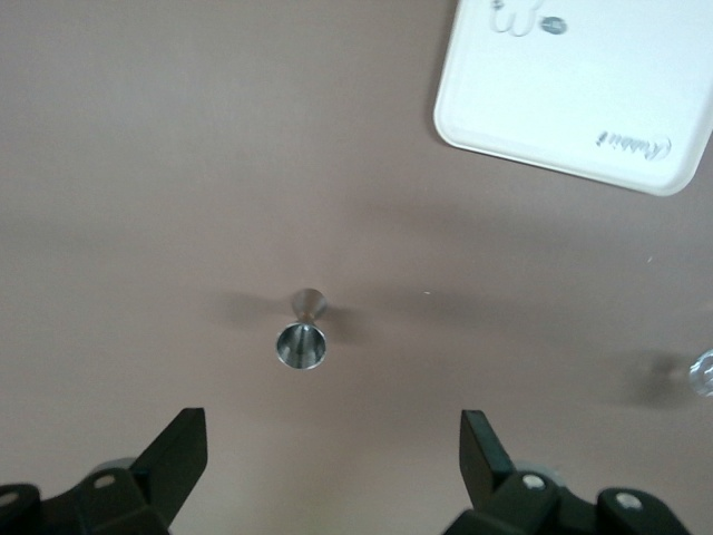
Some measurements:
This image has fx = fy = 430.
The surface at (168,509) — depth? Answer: 4.9 inches from the camera.
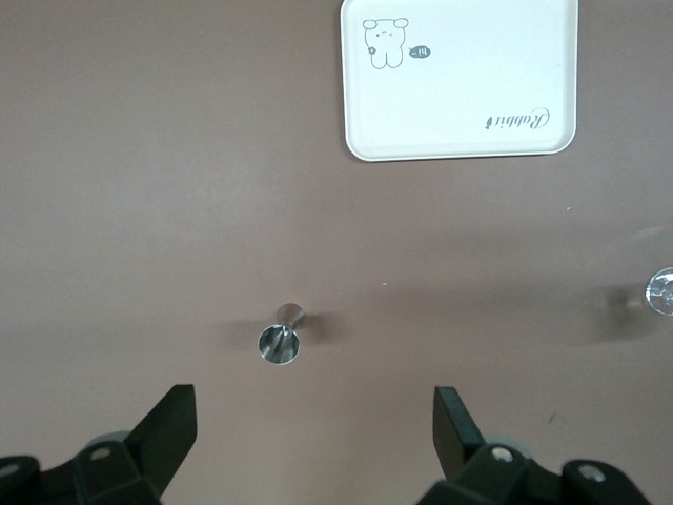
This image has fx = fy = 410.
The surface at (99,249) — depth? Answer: 22.3 inches from the camera.
